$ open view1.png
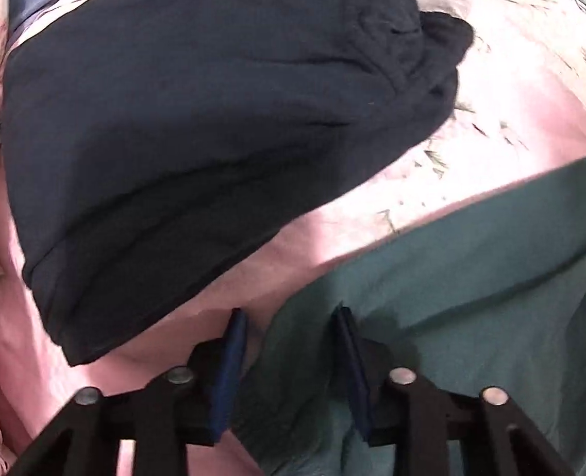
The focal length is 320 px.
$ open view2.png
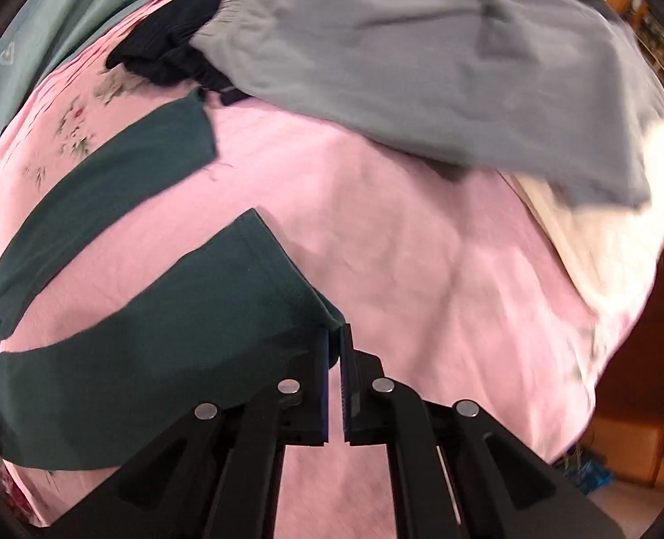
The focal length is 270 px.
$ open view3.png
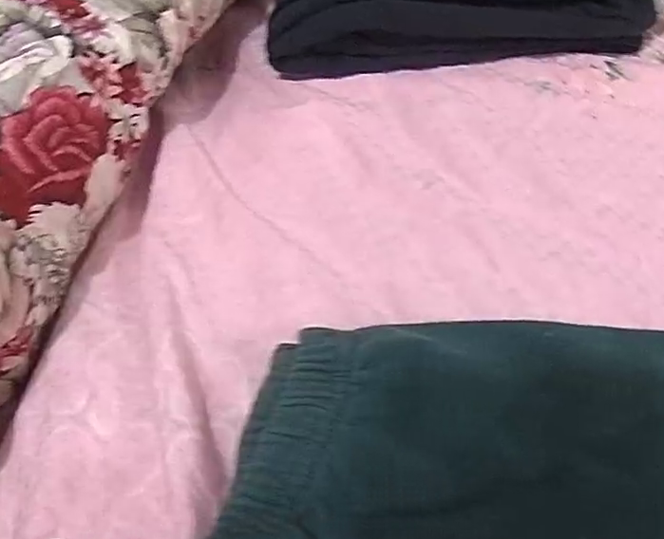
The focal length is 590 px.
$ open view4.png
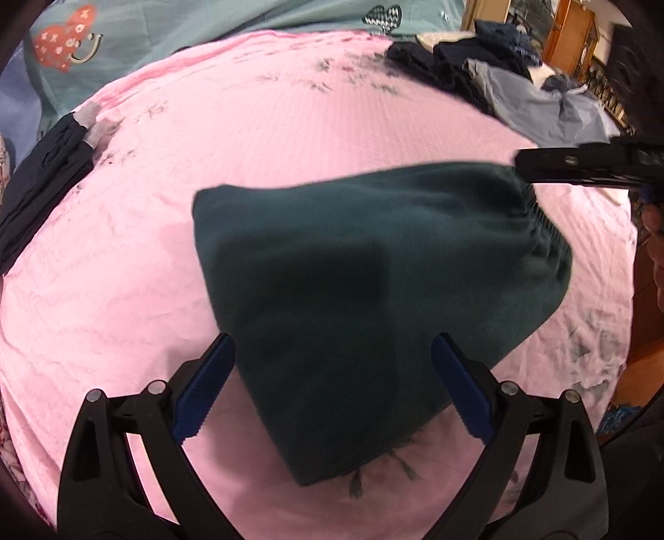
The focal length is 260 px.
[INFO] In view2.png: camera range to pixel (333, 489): 113 millimeters
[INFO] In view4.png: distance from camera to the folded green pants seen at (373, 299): 131 millimeters
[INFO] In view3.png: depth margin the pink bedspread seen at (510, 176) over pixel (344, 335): 60 millimeters
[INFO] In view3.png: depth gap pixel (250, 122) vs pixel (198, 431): 112 millimeters
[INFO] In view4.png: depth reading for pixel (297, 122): 243 millimeters
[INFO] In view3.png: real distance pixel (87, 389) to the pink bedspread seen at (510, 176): 208 millimeters
